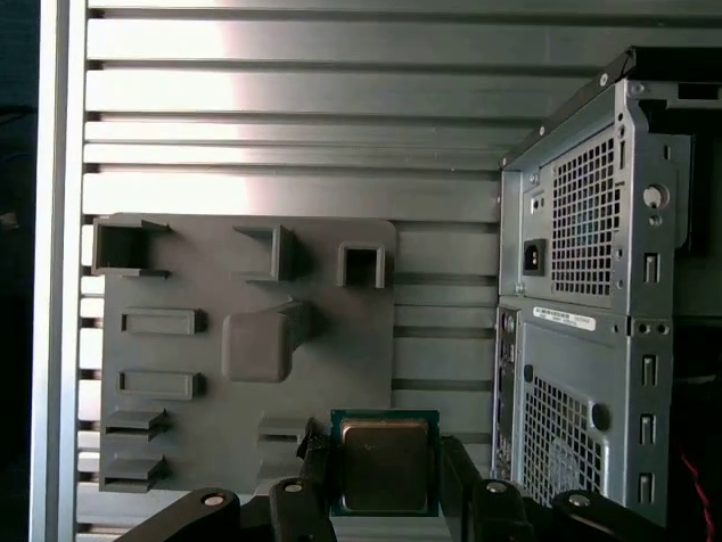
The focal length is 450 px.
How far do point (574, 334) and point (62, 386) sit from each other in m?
0.363

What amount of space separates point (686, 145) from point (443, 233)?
7.22 inches

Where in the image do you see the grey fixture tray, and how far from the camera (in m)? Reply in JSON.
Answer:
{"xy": [360, 341], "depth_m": 0.335}

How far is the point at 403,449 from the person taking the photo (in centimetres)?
14.8

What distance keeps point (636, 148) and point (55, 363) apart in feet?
1.324

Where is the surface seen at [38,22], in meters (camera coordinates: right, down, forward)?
(-0.876, -0.675, 1.217)

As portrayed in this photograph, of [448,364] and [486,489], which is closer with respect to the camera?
[486,489]

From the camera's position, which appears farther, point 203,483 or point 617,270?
point 203,483

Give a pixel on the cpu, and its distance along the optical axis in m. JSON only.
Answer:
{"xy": [383, 462], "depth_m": 0.148}

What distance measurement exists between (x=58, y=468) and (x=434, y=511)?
1.103 ft

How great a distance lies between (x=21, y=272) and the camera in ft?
3.977

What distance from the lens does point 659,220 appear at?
16.7cm

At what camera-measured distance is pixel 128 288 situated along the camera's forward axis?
0.338m

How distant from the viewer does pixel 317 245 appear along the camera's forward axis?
0.337 meters

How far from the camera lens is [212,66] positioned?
345 millimetres

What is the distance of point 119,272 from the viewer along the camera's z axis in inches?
11.80

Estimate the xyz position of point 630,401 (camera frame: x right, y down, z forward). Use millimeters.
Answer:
(100, 49, 166)

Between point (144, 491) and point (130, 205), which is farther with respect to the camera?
point (130, 205)

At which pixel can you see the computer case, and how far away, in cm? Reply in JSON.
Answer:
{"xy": [588, 341], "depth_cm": 19.6}

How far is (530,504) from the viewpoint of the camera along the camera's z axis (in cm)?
10.8
